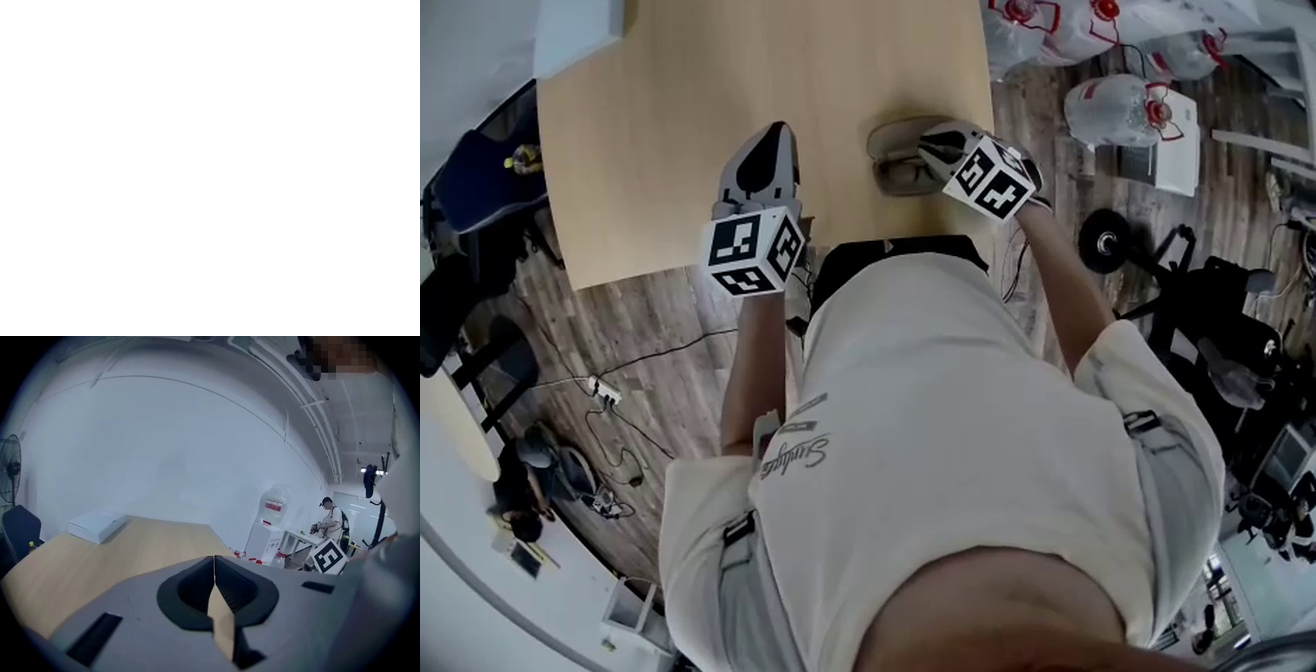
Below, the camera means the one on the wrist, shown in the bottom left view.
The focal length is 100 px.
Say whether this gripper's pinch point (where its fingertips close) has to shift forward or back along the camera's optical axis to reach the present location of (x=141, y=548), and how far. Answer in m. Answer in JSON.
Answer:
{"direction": "forward", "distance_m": 0.288}

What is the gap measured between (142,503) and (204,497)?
54.0 centimetres

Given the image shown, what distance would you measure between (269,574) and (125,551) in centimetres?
53.7

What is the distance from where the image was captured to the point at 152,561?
1.148 feet

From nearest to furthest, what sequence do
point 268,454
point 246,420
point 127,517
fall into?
point 127,517
point 246,420
point 268,454

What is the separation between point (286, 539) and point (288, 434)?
73.41 inches

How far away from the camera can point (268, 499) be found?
109.4 centimetres

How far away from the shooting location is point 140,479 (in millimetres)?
688

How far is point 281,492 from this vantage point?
976mm

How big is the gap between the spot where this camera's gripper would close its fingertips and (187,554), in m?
0.428

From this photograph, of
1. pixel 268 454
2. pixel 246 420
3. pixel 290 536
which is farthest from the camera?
pixel 290 536

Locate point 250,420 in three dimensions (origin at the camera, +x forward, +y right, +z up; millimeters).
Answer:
(914, 460, 995)

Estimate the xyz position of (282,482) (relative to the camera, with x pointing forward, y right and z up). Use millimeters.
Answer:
(1285, 1070, 329)

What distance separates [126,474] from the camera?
2.083 ft

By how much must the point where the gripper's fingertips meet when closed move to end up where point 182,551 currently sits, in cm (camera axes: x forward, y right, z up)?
(37.0, -15.7, -19.0)

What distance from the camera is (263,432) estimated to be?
1004 mm

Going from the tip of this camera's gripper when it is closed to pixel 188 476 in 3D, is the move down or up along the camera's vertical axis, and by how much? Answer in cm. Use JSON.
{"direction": "up", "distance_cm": 29.8}

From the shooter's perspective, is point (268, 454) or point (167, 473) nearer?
point (167, 473)

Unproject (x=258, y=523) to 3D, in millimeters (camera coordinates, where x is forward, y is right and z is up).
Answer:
(1134, 583, -240)

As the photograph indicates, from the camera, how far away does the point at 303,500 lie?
1680mm

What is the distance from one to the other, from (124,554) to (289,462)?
6.922 ft

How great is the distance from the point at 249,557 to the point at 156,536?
1146 mm

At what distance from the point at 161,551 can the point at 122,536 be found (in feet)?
0.793

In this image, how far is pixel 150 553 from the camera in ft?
1.274

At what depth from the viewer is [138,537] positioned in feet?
1.526

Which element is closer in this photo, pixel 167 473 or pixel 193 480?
pixel 167 473

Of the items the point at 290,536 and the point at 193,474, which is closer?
the point at 193,474
